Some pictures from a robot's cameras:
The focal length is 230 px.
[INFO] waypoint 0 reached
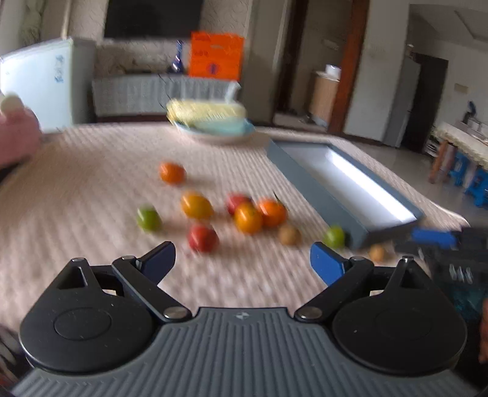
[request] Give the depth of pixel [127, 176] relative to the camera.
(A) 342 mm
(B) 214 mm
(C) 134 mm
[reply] A
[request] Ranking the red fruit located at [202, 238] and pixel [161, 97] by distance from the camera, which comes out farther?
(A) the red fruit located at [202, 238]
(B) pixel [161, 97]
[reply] B
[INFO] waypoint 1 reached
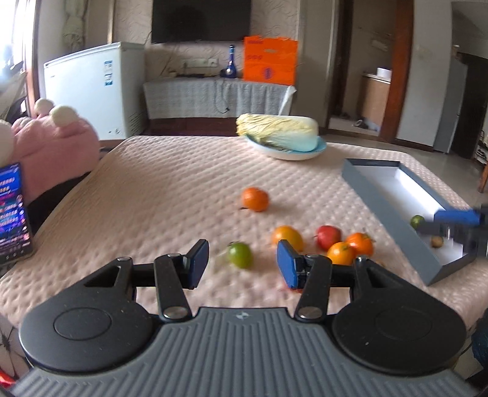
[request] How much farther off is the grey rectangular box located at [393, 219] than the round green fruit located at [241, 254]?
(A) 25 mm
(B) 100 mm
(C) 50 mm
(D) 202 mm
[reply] C
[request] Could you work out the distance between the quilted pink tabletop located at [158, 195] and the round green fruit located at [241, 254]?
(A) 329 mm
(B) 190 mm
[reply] B
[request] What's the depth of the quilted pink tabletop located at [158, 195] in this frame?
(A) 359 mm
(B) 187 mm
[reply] A
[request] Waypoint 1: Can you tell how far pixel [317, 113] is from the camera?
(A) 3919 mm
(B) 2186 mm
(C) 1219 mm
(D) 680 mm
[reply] B
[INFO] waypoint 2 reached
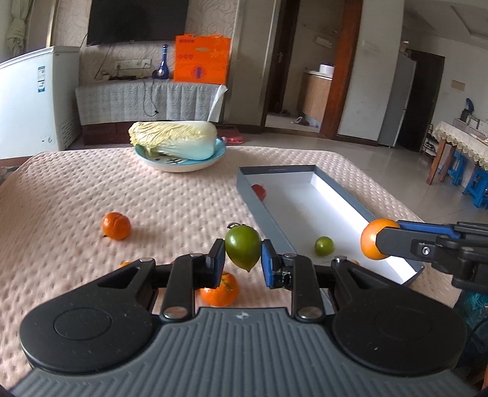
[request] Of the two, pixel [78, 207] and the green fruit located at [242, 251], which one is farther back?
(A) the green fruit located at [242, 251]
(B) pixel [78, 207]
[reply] B
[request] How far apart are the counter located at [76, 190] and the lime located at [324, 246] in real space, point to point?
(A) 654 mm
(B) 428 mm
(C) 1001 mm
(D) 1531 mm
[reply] B
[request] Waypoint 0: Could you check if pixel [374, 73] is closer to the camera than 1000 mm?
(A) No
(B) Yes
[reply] A
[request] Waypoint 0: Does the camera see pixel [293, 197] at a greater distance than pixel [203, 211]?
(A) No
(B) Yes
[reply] B
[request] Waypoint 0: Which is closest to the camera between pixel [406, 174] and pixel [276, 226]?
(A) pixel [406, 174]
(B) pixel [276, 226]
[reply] B
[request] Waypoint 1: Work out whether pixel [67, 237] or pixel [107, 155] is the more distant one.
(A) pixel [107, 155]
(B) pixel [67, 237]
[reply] A
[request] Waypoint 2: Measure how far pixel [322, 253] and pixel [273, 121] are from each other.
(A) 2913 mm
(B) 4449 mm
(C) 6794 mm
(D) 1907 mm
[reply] A
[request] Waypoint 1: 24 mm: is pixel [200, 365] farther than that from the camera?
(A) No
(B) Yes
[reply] B
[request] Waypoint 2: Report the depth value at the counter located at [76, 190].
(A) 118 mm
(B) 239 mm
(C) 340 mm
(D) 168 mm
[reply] C
